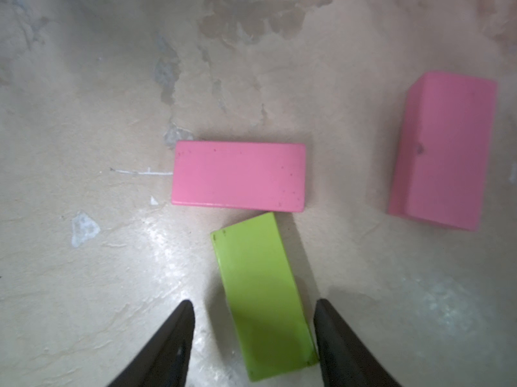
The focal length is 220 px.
**Question:** Is the gripper going to be short of the pink rectangular block at [230, 175] even after moving 40 mm in the direction it points?
**Answer:** No.

**Question:** Does the hand's line of travel pass the pink rectangular block at [230, 175] at a distance of 30 mm or less?
**Answer:** No.

